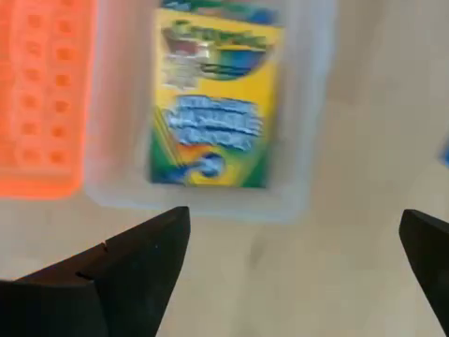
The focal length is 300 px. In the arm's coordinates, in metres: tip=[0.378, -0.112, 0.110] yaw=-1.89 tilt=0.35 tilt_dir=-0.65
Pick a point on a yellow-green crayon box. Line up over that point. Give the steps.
Yellow-green crayon box: at (215, 98)
Going straight down, the gripper lands at: (266, 196)
Error right in the picture: about -0.033 m
Error up in the picture: about 0.059 m
Picture right, in the arm's axes = (cos(yaw), sin(yaw)) = (cos(-1.89), sin(-1.89)) = (-0.314, -0.949)
Picture up, in the arm's axes = (-sin(yaw), cos(yaw)) = (0.949, -0.314)
Move = error right * picture right + error up * picture up = -0.033 * (-0.314, -0.949) + 0.059 * (0.949, -0.314) = (0.066, 0.013) m
Goal = tip + move = (0.378, -0.112) + (0.066, 0.013) = (0.444, -0.099) m
Distance to move = sqrt(0.066^2 + 0.013^2) = 0.067 m
Lined up before moving (within 0.02 m)? 0.067 >= 0.02, so no
